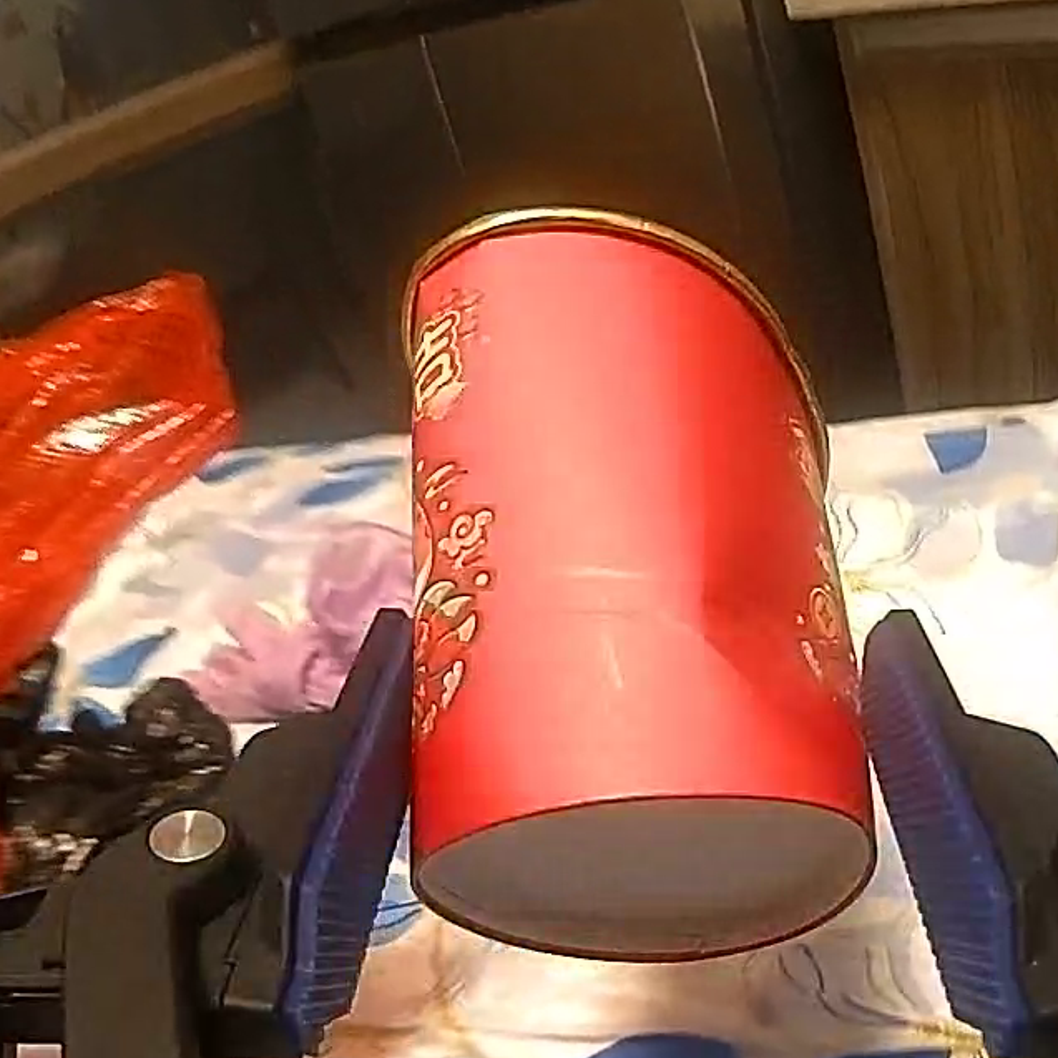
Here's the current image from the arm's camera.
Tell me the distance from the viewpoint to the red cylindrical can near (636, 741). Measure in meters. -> About 0.091 meters.
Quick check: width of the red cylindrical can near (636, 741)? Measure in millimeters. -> About 48 millimeters.
